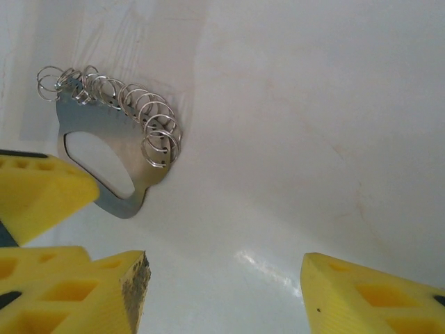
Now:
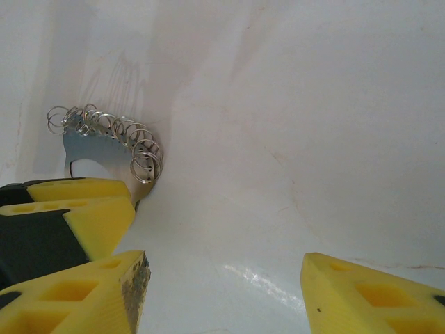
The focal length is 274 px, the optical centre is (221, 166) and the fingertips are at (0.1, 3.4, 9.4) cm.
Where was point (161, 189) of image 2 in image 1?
[178, 176]
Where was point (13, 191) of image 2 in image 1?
out of view
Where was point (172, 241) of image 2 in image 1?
[189, 238]
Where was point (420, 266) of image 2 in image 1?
out of view
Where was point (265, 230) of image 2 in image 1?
[315, 239]
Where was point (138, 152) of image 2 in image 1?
[150, 129]
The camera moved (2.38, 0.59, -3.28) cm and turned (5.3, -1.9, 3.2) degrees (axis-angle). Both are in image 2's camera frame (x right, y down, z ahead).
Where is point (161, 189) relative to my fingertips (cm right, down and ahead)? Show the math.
Match in image 1: (178, 176)
Lens distortion: small
Without the rotation = (178, 176) rotated by (-5.3, 1.9, -3.2) degrees = (188, 204)
Disparity in x = 188 − 161 = 27 px
Pixels from centre = 188 − 221 = -33 px
Depth = (focal length × move right − pixels from centre × move ahead) / disparity = (274 × 2.38 − (-33) × (-3.28)) / 27 = (652.12 − 108.24) / 27 = 543.88 / 27 = 20.1 cm
Right of the camera = (x − centre x) × depth / focal length = (161 − 221) × 20.1 / 274 = -4.4 cm
Down from the camera = (y − centre y) × depth / focal length = (189 − 166) × 20.1 / 274 = 1.7 cm
From the fingertips = (right, down, depth) − fingertips = (-4.4, 1.7, 20.1) − (0.1, 3.4, 9.4) = (-4.5, -1.7, 10.7) cm
Is that point where the fingertips would close? no
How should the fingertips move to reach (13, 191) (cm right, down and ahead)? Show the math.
Match in image 1: out of view, so can't triangulate
Depth ≈ 17.0 cm
Right of the camera ≈ -13.1 cm
Down from the camera ≈ 1.6 cm
From the fingertips = (right, down, depth) − fingertips = (-13.1, 1.6, 17.0) − (0.1, 3.4, 9.4) = (-13.2, -1.8, 7.6) cm
Is that point where the fingertips would close? no
